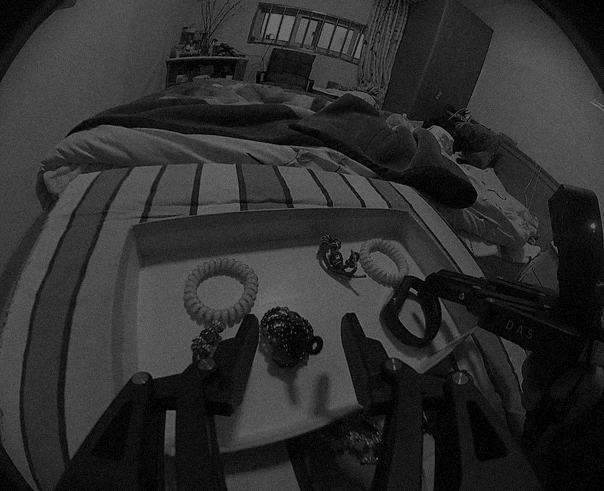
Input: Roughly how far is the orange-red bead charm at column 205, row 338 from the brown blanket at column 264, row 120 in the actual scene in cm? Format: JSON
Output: {"value_cm": 64.2}
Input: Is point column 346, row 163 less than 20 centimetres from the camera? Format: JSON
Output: {"value": false}
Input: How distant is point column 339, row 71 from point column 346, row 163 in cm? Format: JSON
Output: {"value_cm": 225.0}
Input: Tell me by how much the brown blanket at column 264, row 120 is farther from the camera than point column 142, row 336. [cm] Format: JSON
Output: {"value_cm": 45.7}
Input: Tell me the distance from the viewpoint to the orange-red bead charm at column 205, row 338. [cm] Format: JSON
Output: {"value_cm": 11.7}
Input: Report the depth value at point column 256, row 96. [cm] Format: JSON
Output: {"value_cm": 83.8}
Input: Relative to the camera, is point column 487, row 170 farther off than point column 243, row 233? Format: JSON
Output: {"value": true}
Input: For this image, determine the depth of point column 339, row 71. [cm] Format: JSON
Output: {"value_cm": 183.0}
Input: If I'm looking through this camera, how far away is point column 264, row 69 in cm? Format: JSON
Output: {"value_cm": 177.7}
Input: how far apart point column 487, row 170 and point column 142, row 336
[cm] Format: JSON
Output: {"value_cm": 167.1}
